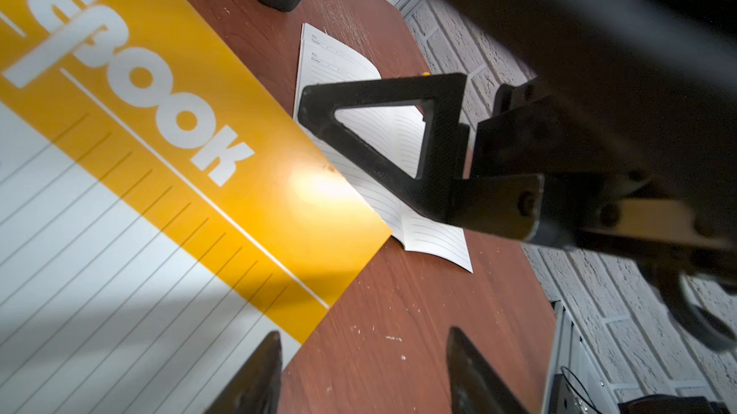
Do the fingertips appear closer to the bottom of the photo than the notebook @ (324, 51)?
yes
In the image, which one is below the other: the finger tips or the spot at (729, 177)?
the finger tips
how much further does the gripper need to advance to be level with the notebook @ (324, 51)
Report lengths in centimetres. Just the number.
29.0
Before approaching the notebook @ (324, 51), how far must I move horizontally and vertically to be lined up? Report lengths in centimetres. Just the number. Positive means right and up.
(-5.0, +6.2)
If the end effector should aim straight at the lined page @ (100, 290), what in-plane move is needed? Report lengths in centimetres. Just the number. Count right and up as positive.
(-8.5, +1.8)
